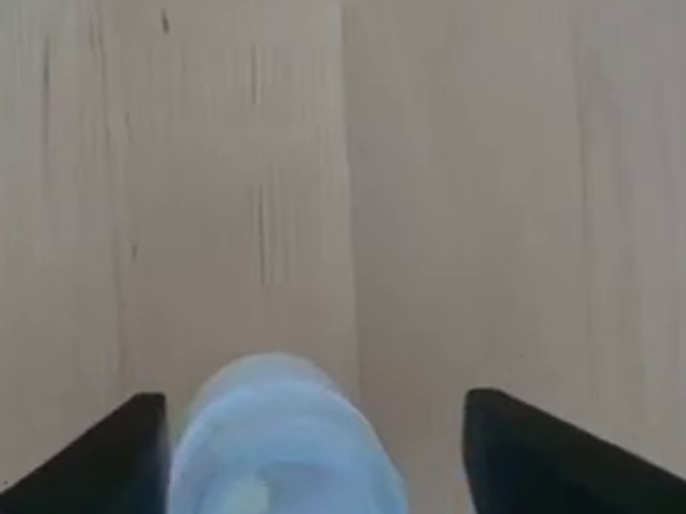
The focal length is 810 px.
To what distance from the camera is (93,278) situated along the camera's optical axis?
155mm

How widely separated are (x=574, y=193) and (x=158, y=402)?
101 mm

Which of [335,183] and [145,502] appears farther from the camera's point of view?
[335,183]

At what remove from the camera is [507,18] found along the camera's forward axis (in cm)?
16.6

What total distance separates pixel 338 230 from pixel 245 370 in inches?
1.30

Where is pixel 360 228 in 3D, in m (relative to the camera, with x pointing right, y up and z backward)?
(0.003, 0.006, -0.162)

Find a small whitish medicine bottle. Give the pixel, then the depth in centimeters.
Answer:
(288, 507), 11.6 centimeters

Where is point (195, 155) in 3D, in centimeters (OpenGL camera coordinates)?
(-2.9, 2.0, -15.8)

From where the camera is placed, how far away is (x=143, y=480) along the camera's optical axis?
0.081m

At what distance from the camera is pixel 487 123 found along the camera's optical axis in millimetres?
166

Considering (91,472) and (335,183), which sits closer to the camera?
(91,472)

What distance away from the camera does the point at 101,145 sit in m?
0.156

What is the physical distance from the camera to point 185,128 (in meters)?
0.158

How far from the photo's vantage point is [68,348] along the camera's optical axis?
0.507 feet

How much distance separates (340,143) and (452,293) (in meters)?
0.037

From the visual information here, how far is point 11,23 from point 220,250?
0.197ft

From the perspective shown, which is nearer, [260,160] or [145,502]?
[145,502]

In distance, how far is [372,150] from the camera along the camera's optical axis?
163 mm
